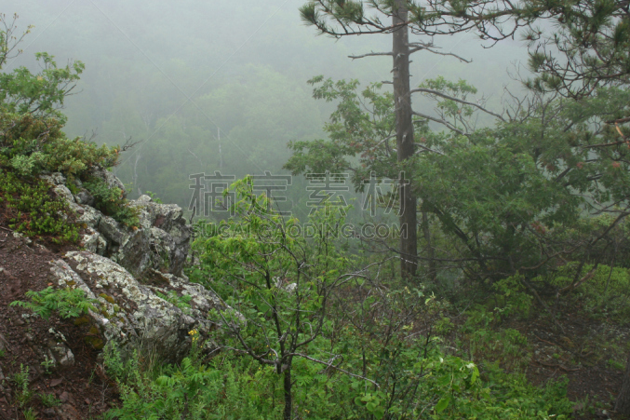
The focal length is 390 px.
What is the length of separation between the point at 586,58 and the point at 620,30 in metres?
0.74

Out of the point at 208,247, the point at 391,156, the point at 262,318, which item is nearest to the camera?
the point at 208,247

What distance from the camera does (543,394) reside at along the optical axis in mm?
5936

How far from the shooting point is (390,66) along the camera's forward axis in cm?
7931

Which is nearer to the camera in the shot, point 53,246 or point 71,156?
point 53,246

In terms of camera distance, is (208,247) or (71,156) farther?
(71,156)

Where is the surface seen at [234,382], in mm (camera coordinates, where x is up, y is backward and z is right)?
(-1354, -3029, -641)

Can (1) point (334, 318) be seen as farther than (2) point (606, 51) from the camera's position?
No

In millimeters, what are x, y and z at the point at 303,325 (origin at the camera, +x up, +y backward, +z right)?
(-887, -2982, -90)

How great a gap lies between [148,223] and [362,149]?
7620 millimetres

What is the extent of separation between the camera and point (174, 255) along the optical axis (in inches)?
215

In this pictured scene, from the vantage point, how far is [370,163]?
11.2 metres

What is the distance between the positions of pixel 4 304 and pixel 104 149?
2835 millimetres

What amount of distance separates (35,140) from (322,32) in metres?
4.38

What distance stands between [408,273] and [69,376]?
8.91 meters

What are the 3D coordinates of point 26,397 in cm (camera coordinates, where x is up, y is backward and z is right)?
(-126, -253, -195)

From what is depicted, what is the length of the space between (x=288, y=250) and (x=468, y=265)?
9.29 m

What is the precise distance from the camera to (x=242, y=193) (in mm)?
2620

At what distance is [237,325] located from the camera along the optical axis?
130 inches

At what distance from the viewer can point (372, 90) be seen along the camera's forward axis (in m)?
13.7

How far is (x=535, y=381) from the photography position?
646cm

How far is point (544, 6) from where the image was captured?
4809 millimetres

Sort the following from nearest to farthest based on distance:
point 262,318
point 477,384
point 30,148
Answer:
1. point 477,384
2. point 262,318
3. point 30,148
